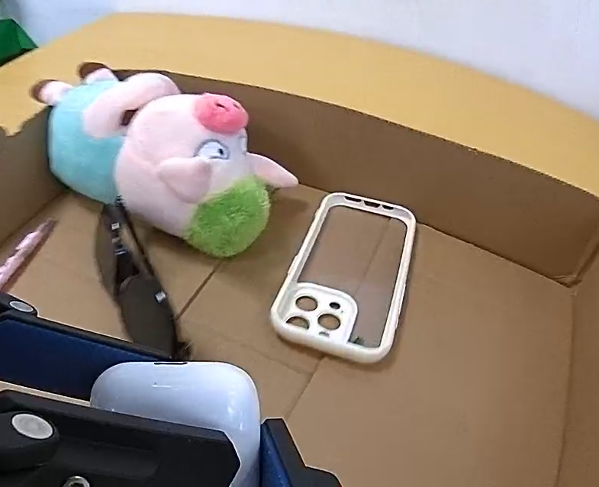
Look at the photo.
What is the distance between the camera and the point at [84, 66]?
35.1 centimetres

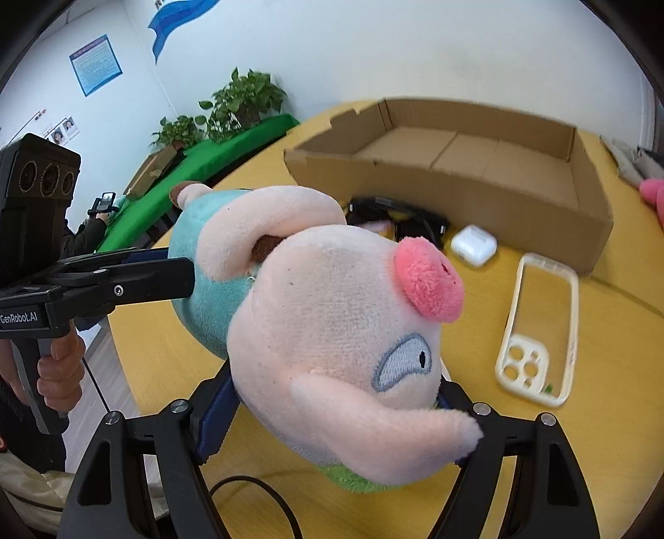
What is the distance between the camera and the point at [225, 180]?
57.6 centimetres

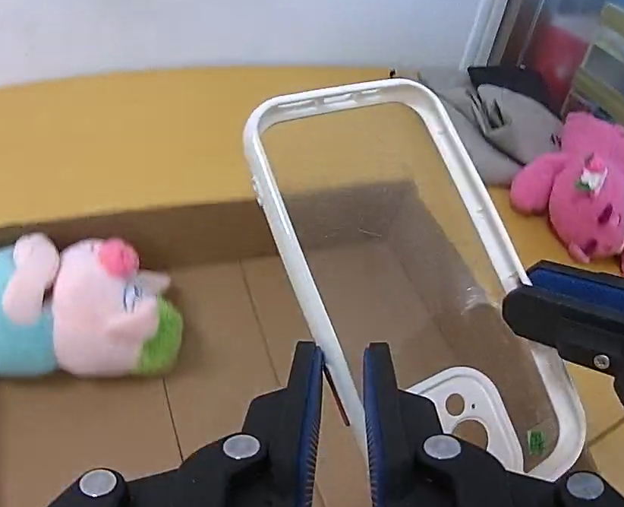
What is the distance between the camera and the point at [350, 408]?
12.2 centimetres

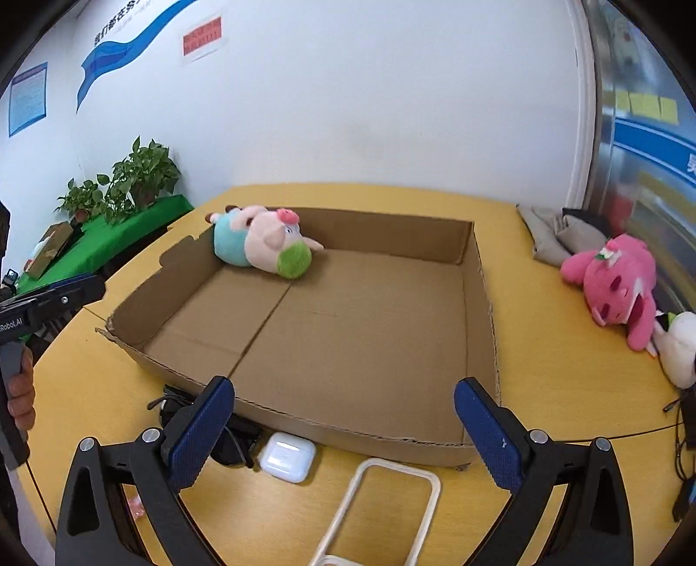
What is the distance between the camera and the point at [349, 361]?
29.0 centimetres

